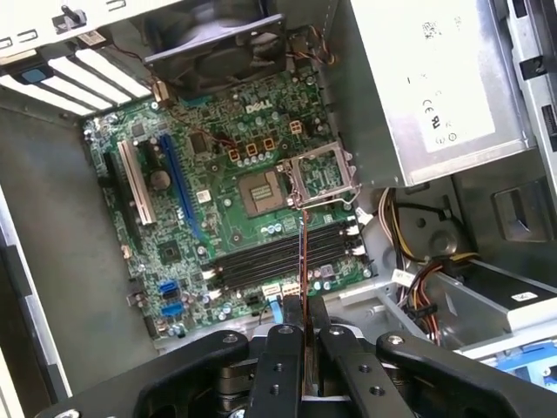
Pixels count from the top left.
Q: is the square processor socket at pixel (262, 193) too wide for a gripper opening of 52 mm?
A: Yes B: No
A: B
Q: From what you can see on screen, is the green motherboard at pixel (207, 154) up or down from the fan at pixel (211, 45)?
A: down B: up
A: A
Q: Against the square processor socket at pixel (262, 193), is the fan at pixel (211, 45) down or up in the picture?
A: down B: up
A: B
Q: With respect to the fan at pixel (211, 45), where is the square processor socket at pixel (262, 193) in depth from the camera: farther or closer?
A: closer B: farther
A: B
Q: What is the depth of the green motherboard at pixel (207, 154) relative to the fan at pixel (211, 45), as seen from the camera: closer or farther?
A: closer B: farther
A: B
